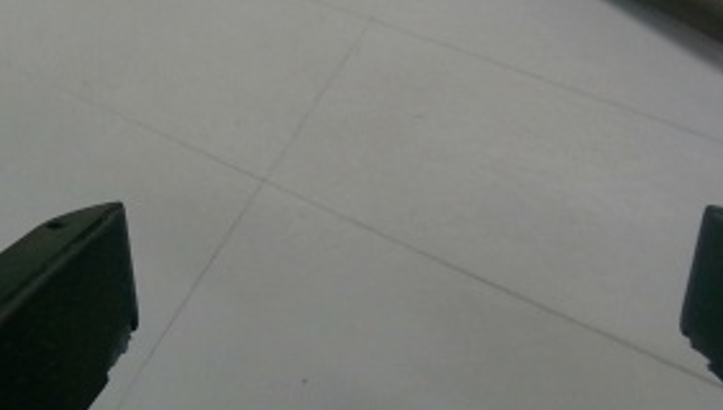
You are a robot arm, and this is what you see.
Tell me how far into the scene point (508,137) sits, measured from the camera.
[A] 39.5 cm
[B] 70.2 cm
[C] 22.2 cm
[C] 22.2 cm
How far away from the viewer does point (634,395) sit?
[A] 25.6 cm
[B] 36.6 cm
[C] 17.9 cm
[C] 17.9 cm
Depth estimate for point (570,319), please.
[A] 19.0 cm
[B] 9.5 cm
[A] 19.0 cm
